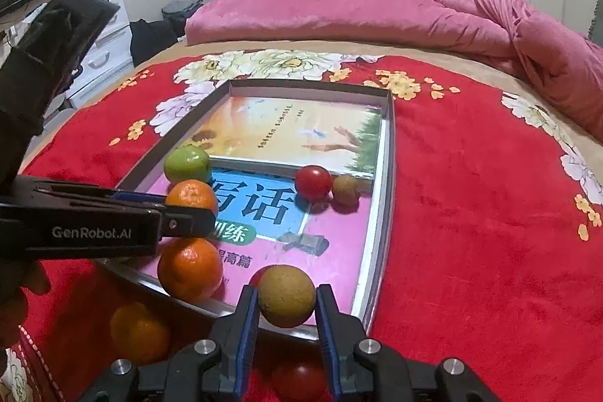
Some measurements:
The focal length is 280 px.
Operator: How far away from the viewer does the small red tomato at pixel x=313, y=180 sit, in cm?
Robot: 21cm
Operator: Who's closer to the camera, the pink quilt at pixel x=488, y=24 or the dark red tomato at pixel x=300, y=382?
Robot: the dark red tomato
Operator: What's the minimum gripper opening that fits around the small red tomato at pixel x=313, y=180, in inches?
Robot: 1in
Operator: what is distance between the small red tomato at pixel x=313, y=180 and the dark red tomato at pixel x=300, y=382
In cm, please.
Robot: 14cm
